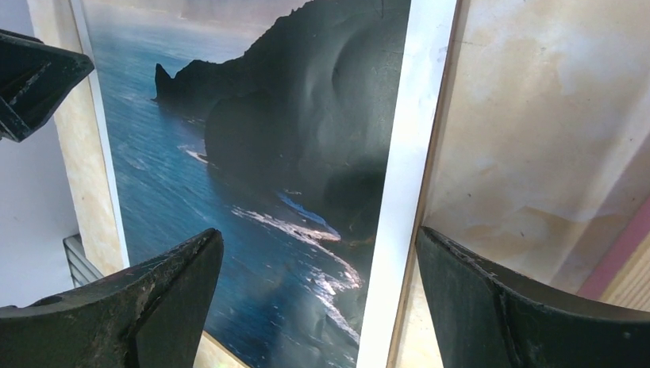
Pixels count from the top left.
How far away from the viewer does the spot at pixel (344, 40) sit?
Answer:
0.142 m, roughly.
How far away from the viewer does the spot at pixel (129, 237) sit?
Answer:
0.338 m, roughly.
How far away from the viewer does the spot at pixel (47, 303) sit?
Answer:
0.073 m, roughly.
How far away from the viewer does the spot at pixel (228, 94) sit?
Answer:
0.194 m, roughly.
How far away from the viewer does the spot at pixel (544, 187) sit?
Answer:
0.117 m, roughly.
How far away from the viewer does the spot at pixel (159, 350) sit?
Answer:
0.091 m, roughly.
